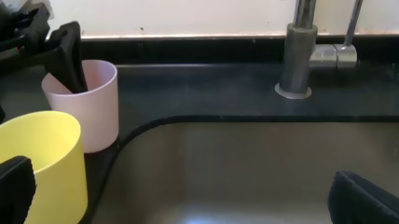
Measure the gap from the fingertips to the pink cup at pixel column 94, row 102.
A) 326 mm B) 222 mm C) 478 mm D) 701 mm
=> B
